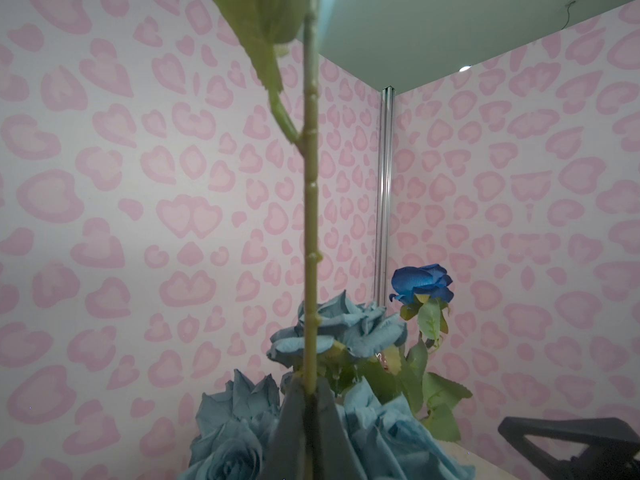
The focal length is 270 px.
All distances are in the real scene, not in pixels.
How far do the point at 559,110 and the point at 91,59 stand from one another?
91.5 cm

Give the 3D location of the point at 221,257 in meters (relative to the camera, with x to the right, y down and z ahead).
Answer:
(-0.205, 0.035, 0.546)

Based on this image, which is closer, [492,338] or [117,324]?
[117,324]

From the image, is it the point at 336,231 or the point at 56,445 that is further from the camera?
the point at 336,231

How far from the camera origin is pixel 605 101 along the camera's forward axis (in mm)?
576

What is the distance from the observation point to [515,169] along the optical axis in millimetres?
676

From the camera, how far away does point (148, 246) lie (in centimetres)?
45.3

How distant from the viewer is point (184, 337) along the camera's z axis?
0.492 m

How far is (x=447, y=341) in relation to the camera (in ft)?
2.532

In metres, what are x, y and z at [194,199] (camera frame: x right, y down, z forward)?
(-0.245, -0.074, 0.508)

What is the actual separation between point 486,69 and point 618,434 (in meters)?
0.795

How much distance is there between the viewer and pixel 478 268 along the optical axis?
0.727m

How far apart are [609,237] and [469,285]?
27.4cm

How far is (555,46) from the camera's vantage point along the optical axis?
633 mm

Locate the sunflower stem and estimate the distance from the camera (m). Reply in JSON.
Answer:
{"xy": [311, 208], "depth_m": 0.079}

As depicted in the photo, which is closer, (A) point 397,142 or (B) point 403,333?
(B) point 403,333

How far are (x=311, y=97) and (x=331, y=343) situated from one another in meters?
0.133

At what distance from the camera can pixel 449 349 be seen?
76.9 cm
